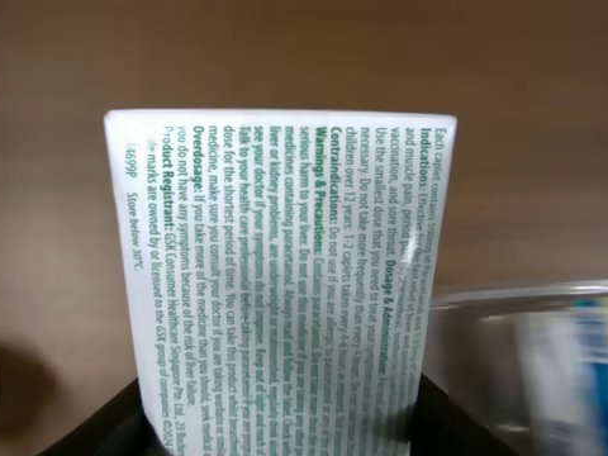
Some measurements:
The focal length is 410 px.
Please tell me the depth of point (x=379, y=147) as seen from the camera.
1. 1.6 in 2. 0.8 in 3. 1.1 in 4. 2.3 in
4

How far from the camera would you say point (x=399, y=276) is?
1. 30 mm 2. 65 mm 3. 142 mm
2

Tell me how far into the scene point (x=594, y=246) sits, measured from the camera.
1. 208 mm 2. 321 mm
2

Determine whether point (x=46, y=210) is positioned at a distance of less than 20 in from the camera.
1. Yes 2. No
1

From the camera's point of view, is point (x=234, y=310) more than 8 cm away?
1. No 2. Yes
1

